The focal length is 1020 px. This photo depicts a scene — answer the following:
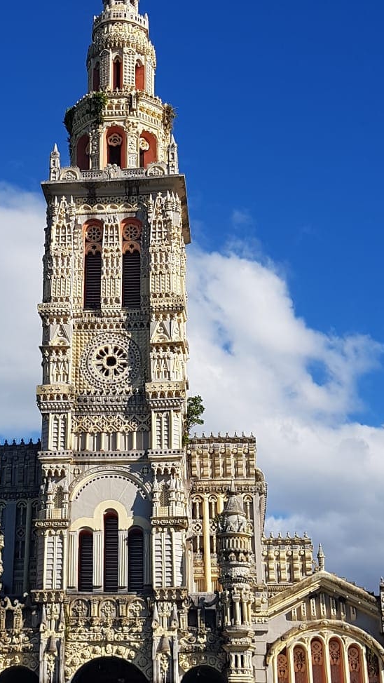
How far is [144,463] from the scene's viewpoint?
148 ft

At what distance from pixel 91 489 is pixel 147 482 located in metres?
2.51

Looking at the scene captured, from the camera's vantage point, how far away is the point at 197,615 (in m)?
40.6

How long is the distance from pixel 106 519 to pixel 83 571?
7.99ft

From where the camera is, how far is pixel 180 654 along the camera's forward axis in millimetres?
39755

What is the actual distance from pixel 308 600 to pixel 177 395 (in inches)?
416

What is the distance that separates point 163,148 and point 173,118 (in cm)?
250

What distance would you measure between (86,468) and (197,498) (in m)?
12.6

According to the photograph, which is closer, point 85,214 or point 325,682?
point 325,682

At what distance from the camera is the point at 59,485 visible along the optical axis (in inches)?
1747

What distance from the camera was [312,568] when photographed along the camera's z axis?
60058mm

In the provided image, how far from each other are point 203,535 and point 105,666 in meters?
14.1

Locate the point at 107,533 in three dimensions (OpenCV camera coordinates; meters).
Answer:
(-3.70, 8.36, 44.47)

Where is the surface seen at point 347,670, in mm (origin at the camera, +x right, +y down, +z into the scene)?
(5977, 12682, 39915)

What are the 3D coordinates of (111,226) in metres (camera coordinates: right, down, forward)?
(-3.99, -5.68, 50.56)

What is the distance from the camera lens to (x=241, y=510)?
142 feet

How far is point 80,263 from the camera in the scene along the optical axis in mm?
49949

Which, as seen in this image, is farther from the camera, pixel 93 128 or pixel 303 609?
pixel 93 128

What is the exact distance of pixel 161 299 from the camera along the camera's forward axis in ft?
156

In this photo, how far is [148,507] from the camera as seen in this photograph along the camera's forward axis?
4441 cm

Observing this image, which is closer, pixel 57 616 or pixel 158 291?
pixel 57 616
